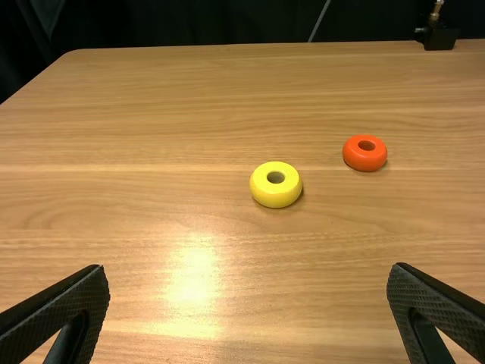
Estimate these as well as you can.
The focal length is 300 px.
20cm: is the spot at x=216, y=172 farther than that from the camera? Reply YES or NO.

YES

